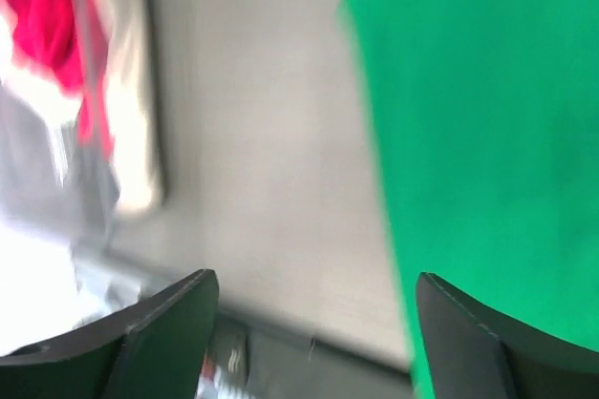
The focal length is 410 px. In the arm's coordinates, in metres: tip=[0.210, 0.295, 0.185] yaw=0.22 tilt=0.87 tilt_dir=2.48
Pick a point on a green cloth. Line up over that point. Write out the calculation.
Green cloth: at (512, 91)
Where the gripper would land: (464, 213)
Error right in the picture: about 0.024 m
Error up in the picture: about 0.078 m
Picture right, in the arm's axes = (cos(yaw), sin(yaw)) = (cos(0.22), sin(0.22)) = (0.976, 0.218)
Picture up, in the arm's axes = (-sin(yaw), cos(yaw)) = (-0.218, 0.976)
Move = error right * picture right + error up * picture up = 0.024 * (0.976, 0.218) + 0.078 * (-0.218, 0.976) = (0.006, 0.081) m
Target = tip + move = (0.210, 0.295) + (0.006, 0.081) = (0.216, 0.376) m
Length of the move = sqrt(0.006^2 + 0.081^2) = 0.081 m
Lined up before moving (within 0.02 m)? 0.081 >= 0.02, so no
